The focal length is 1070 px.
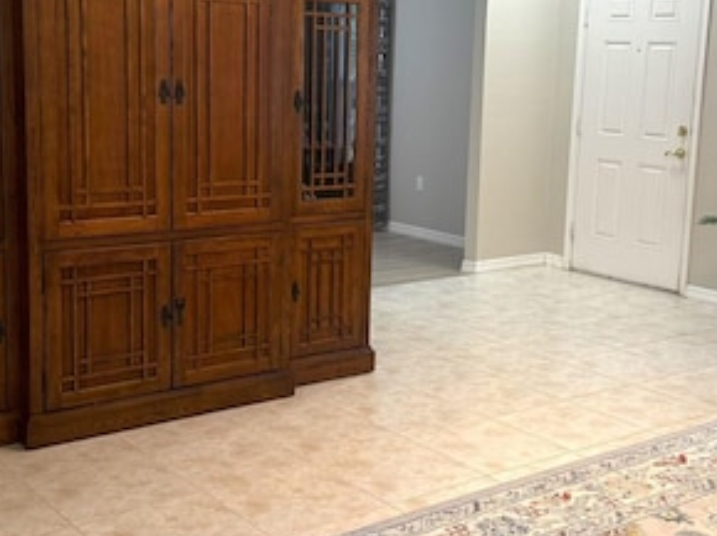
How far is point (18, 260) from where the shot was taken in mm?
3968

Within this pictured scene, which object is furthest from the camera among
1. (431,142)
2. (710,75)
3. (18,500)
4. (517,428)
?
(431,142)

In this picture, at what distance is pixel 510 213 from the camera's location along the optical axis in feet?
24.9

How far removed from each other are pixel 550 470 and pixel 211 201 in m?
1.68

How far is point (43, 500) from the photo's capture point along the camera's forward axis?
3.60 m

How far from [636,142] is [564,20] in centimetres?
106

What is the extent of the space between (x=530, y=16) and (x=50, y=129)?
14.4 feet

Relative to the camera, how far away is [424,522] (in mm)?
3463

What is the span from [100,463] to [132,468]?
0.43ft

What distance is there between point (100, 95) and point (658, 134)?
4192 mm

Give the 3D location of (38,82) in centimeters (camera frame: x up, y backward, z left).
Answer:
(66, -380, 114)

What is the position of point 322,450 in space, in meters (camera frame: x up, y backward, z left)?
(-0.69, -4.09, 0.13)

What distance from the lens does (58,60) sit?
3830 mm

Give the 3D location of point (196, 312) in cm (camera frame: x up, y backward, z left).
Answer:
(-18, -436, 66)

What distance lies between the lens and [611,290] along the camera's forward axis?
7075 mm

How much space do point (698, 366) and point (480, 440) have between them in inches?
65.7

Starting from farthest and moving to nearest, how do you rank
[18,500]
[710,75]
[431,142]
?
[431,142]
[710,75]
[18,500]

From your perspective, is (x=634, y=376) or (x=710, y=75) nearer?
(x=634, y=376)

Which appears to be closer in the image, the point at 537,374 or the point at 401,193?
the point at 537,374

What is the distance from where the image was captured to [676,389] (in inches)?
196

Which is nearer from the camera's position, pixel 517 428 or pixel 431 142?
pixel 517 428

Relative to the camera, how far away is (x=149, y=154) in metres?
4.10

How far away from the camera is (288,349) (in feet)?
15.3
